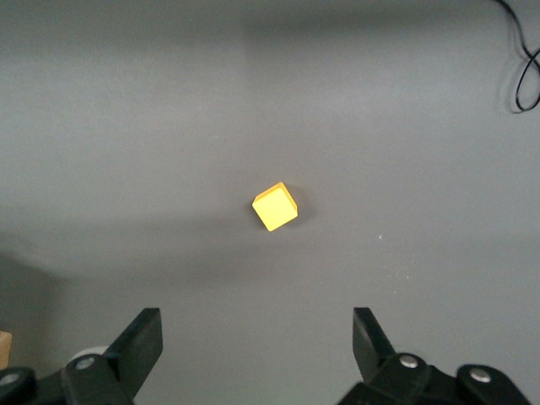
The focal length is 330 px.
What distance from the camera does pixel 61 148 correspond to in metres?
0.53

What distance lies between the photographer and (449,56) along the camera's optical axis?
46.9cm

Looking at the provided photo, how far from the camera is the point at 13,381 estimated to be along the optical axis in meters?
0.10

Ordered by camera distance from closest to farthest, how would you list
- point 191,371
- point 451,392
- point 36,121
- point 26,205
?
point 451,392 < point 36,121 < point 26,205 < point 191,371

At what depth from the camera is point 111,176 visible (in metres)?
0.54

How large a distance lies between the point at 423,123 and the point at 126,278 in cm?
56.0

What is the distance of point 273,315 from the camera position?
0.58m

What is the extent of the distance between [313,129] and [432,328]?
406 millimetres

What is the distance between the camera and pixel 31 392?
9.9 centimetres

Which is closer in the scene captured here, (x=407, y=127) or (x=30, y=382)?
(x=30, y=382)

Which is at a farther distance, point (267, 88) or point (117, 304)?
point (117, 304)

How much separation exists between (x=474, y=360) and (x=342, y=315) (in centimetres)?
25.6

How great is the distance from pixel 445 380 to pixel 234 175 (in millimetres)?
451

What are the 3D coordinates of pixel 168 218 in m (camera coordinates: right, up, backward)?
(-0.175, -0.024, -0.549)

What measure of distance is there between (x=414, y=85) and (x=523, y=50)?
0.15 metres

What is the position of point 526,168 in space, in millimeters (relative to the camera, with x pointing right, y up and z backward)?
(392, 55, -499)

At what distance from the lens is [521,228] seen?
521 mm

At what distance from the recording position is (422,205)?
0.52m

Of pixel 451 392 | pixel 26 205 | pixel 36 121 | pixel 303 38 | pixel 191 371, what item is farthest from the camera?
pixel 191 371

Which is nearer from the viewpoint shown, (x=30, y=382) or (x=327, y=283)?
(x=30, y=382)

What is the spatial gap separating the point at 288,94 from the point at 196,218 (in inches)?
9.86

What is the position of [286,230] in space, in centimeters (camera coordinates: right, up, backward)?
(2.4, -4.5, -54.4)

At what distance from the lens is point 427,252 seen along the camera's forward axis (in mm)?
540
